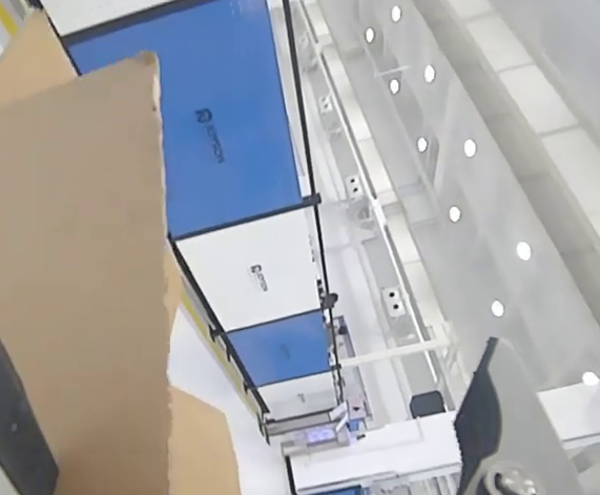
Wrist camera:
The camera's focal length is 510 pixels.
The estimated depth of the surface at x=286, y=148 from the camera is three hundred seven centimetres.
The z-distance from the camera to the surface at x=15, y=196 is twenty centimetres.
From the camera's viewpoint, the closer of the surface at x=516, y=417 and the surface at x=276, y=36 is the surface at x=516, y=417.
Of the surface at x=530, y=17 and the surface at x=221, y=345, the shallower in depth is the surface at x=221, y=345.
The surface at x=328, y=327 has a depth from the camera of four hundred eighty-two centimetres.
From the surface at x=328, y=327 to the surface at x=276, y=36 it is two hundred eighty-six centimetres.
